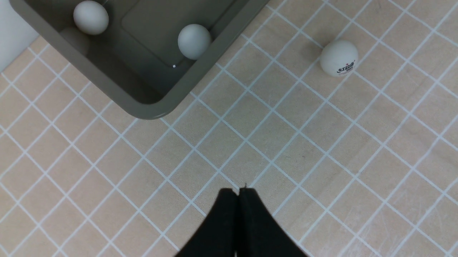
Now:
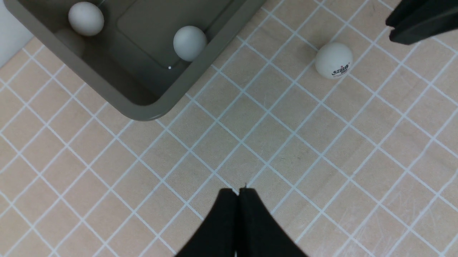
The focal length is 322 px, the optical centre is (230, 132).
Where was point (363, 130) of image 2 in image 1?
[368, 128]
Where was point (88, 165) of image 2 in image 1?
[93, 163]
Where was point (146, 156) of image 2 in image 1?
[151, 154]
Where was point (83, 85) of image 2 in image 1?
[88, 83]
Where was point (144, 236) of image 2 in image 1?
[148, 234]
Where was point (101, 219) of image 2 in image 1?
[106, 217]
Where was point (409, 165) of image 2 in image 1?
[415, 164]
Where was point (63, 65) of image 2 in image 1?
[68, 64]
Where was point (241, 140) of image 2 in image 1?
[246, 139]
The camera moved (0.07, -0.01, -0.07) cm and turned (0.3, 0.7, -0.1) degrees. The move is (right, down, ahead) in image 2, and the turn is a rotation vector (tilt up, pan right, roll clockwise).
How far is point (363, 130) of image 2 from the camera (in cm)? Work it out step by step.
In image 1: (368, 128)
Lens distortion: small
Without the rotation = (368, 128) rotated by (-0.3, -0.7, 0.1) degrees = (363, 130)
Parallax in x = 363 − 363 = 0 px, too small to triangulate
Estimated depth ≈ 36.6 cm
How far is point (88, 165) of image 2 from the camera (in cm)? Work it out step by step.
In image 1: (93, 163)
Lens distortion: small
Without the rotation = (93, 163) rotated by (-0.3, -0.7, 0.1) degrees = (88, 165)
Parallax in x = 88 − 88 = 0 px, too small to triangulate
Estimated depth ≈ 39.1 cm
